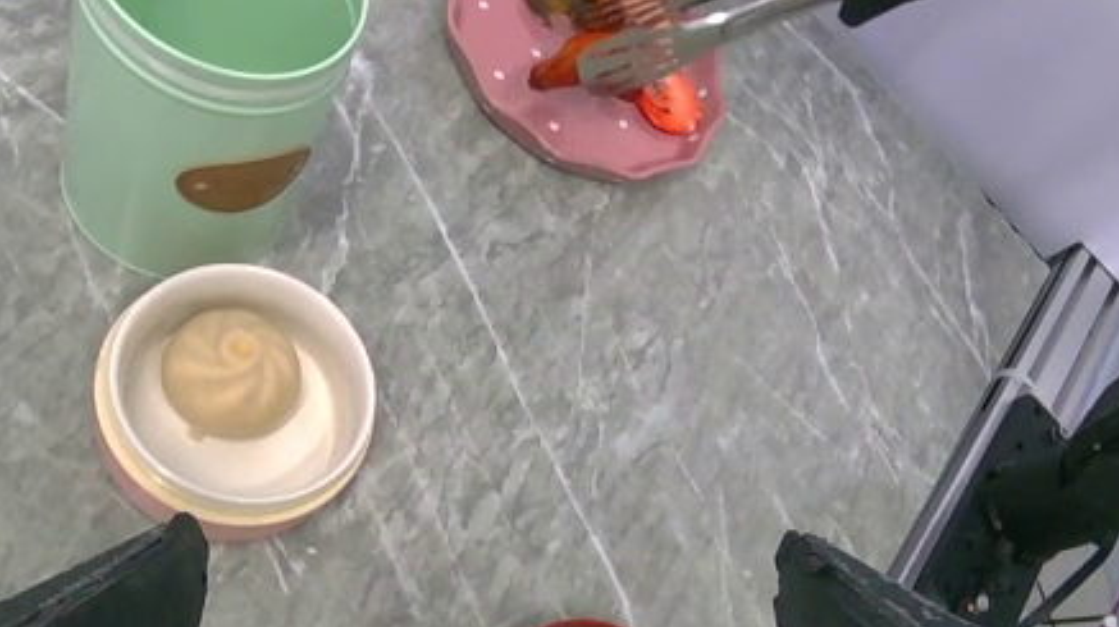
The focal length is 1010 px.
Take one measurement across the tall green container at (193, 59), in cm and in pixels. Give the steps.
Physical span ≈ 10.0 cm
Edge pixels: (72, 52), (348, 68)
Span in the image = sqrt((348 - 72)^2 + (68 - 52)^2) = 276 px
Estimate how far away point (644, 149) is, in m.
0.627
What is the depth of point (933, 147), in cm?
78.2
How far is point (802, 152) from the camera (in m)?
0.710
